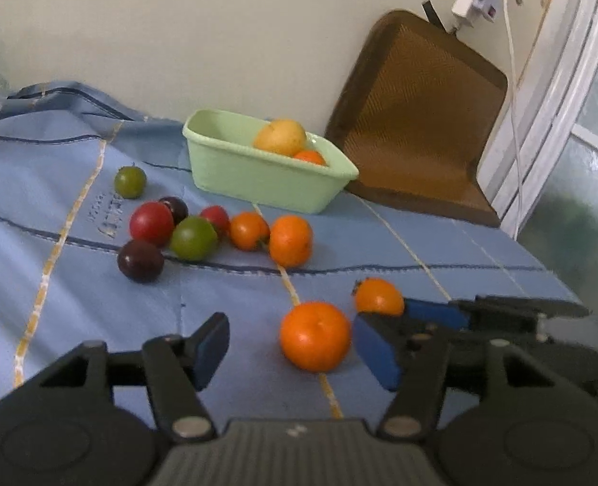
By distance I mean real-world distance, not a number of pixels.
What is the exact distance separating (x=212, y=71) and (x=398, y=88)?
0.924 ft

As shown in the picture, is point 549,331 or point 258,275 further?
point 258,275

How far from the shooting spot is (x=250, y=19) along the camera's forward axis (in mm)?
392

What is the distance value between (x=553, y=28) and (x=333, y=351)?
2.681ft

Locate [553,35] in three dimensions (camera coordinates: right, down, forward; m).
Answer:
(0.552, -0.445, 0.521)

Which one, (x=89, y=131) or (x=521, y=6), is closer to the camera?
(x=89, y=131)

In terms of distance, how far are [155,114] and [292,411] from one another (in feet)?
1.347

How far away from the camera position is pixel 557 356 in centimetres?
13.4

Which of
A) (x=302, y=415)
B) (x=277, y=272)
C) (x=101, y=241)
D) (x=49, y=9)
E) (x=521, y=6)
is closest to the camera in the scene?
(x=302, y=415)

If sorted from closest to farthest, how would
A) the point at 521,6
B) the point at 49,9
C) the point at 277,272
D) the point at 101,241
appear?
the point at 101,241 < the point at 277,272 < the point at 49,9 < the point at 521,6

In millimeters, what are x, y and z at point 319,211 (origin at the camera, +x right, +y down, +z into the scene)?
(21, -32, 360)

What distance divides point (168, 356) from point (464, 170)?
2.400 feet

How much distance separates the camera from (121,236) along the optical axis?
22.8 cm

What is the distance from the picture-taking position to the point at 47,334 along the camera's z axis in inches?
5.49

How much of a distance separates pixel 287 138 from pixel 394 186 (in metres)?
0.200

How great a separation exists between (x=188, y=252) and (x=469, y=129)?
611 millimetres

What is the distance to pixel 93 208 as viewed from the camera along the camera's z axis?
241 millimetres

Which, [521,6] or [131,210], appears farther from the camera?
[521,6]

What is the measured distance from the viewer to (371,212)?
1.393 ft

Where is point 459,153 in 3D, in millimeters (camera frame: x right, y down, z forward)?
(321, -178, 648)

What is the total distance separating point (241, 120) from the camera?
441 millimetres

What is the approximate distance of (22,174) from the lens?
9.43 inches

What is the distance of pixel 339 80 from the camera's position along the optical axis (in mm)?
488
